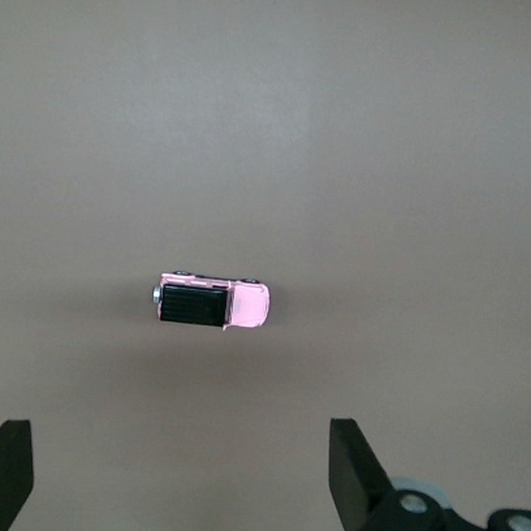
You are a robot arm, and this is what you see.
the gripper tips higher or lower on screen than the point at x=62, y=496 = higher
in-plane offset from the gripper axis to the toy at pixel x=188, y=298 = left by 1.8 cm; down by 3.7 cm
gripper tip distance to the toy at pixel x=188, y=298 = 38.7 cm
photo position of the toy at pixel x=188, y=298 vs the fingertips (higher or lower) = higher
